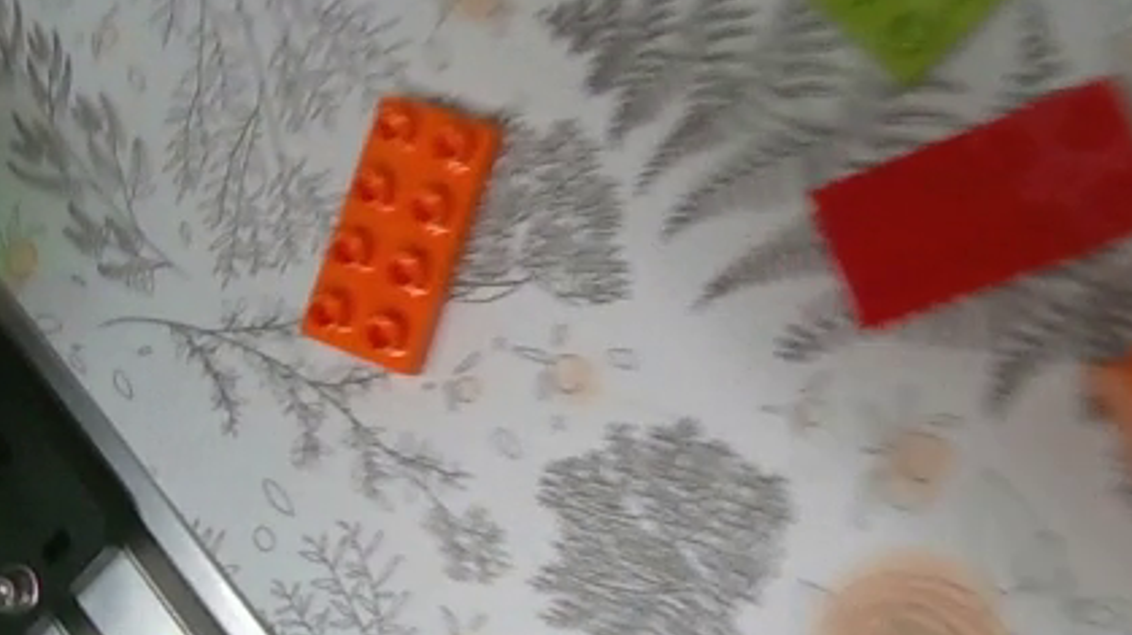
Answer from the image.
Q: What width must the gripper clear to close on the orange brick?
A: About 0.03 m, judging by the image.
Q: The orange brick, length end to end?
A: That's around 0.06 m.
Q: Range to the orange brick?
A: I'd estimate 0.26 m.
